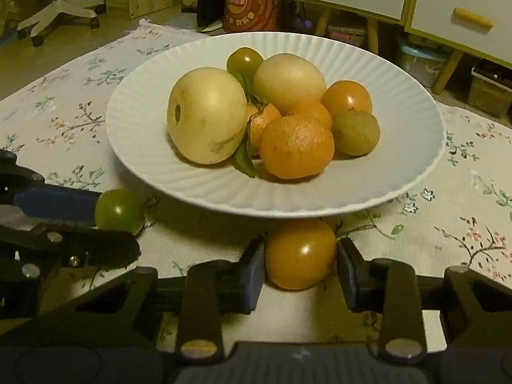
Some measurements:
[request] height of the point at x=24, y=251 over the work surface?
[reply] 5.3 cm
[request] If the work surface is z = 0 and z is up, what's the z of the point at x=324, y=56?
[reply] 2.7 cm
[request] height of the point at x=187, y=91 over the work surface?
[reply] 5.8 cm
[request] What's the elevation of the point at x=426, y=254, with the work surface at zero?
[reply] 0.0 cm
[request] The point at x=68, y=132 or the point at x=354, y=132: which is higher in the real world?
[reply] the point at x=354, y=132
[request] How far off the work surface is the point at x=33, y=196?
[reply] 3.6 cm
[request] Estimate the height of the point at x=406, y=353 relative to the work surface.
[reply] 8.7 cm
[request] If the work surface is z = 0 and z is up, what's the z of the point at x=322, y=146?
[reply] 4.0 cm
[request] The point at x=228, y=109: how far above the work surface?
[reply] 5.4 cm
